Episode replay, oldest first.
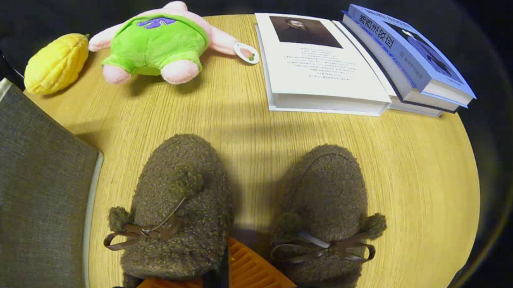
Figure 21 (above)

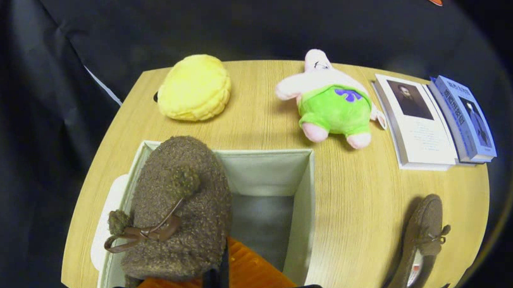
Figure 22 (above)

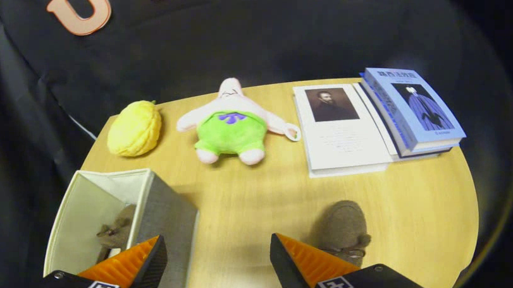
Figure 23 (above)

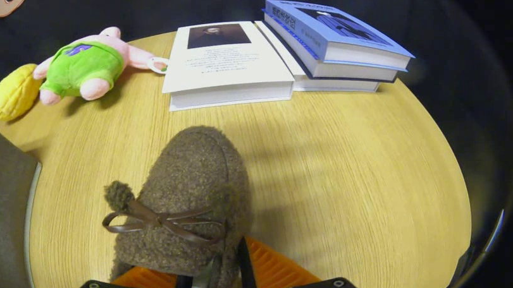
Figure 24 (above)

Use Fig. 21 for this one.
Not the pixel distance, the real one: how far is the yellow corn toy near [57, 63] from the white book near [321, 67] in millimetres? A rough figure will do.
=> approx. 456 mm
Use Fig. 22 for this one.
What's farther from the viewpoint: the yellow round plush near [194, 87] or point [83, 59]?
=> point [83, 59]
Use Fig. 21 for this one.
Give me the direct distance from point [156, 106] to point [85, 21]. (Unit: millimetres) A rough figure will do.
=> approx. 570 mm
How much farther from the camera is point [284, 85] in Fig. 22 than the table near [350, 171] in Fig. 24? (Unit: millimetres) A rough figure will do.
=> 121 mm
